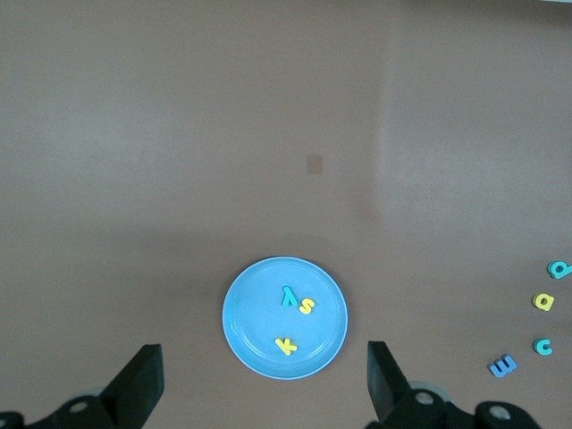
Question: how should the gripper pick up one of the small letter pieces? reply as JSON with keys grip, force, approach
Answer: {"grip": "pinch across opposite edges with the fingertips", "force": "light", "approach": "straight down, slowly, without scraping the surface"}

Question: Let me check the distance from the blue plate at (255, 322) to the point at (323, 191). Answer in a sentence.
Answer: distance from the blue plate at (255, 322) to the point at (323, 191) is roughly 238 mm

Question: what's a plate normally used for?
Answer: It's normally used for serving or holding food.

Question: Report the depth value at the point at (108, 32). Answer in a sentence.
Answer: The camera's distance to the point at (108, 32) comes out to 553 mm.

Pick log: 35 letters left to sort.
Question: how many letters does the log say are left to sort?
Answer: 35 letters

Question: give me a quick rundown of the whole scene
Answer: A round blue dish sits on a plain greyish-brown surface with a few small colourful letters on it. More loose letters in blue and yellow are scattered off to the right. Two dark gripper fingers reach in from the bottom edge.

